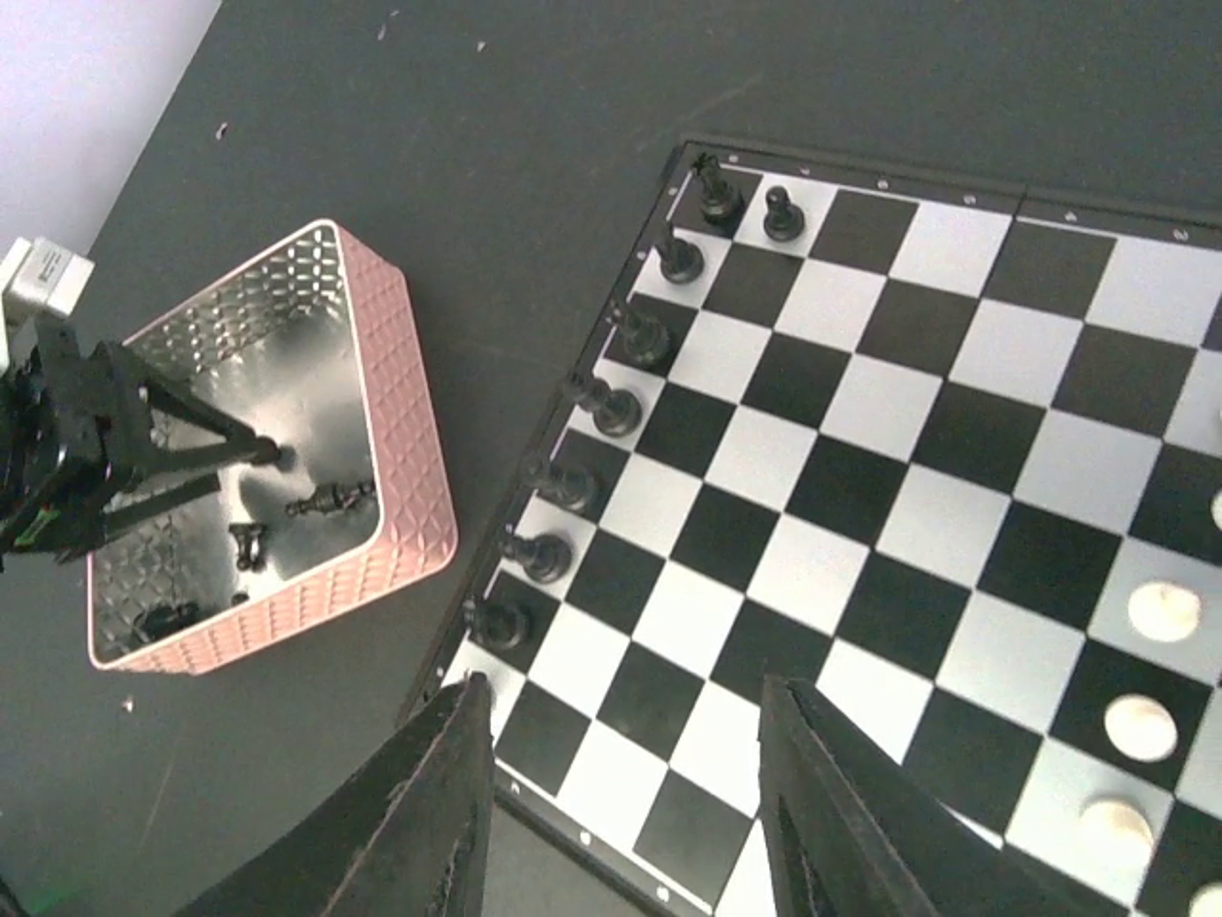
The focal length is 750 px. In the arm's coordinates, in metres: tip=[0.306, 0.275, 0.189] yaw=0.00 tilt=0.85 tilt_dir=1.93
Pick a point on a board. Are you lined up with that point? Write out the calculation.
Board: pixel (896, 501)
Where the gripper would land if lowered straight down: (812, 719)
Gap right in the picture ≈ 0.033 m
Gap up in the picture ≈ 0.068 m
Picture right, in the arm's axes = (cos(yaw), sin(yaw)) = (cos(0.00), sin(0.00)) = (1.000, 0.000)
Picture up, in the arm's axes = (-sin(yaw), cos(yaw)) = (0.000, 1.000)
Move = gap right * picture right + gap up * picture up = 0.033 * (1.000, 0.000) + 0.068 * (0.000, 1.000) = (0.033, 0.068) m
New position = tip + move = (0.306, 0.275) + (0.033, 0.068) = (0.339, 0.343) m
Length of the move = sqrt(0.033^2 + 0.068^2) = 0.076 m
Lined up (within 0.02 m)? 0.076 >= 0.02, so no
